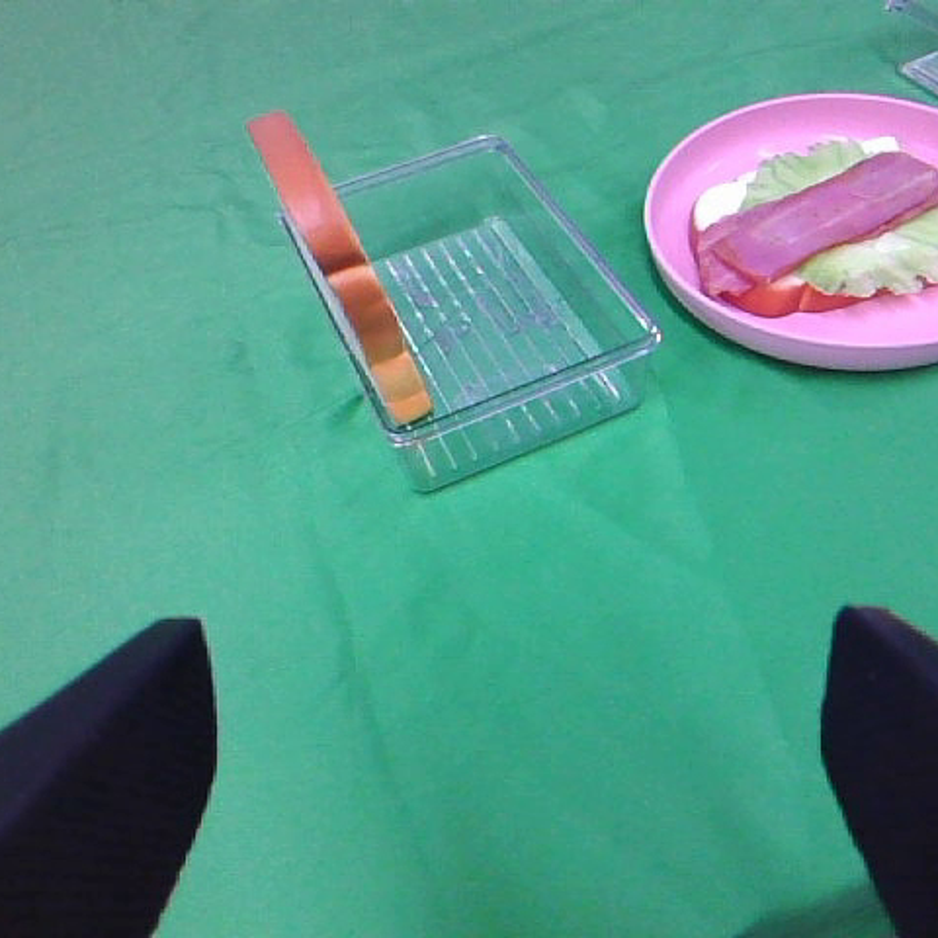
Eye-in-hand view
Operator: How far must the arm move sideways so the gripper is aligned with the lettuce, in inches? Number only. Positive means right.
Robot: 8.1
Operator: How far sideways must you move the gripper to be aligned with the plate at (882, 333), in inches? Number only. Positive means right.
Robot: 7.4
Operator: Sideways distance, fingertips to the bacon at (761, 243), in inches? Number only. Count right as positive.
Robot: 5.1
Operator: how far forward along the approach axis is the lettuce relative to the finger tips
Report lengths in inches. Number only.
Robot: 15.0
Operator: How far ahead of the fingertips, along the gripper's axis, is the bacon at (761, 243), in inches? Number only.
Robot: 15.2
